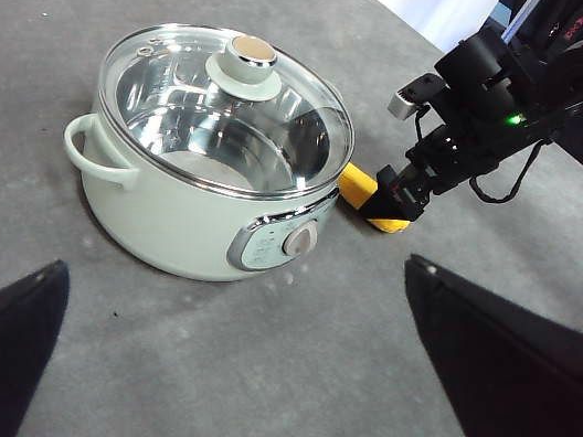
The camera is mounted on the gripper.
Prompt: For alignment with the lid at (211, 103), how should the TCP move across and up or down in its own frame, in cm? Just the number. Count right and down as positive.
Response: -2.8, 4.4

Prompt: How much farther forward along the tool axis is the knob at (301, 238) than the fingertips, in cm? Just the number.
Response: 26.7

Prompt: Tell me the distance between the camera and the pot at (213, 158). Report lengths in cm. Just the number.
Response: 57.6

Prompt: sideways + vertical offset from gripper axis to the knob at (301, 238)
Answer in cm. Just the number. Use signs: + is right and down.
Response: 5.5, 13.2

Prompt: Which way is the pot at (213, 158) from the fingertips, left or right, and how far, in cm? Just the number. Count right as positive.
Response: -2.8

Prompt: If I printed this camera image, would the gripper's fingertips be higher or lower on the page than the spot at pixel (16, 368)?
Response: higher

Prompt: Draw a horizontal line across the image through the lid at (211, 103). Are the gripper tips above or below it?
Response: below

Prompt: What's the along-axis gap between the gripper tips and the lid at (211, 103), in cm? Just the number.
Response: 40.8

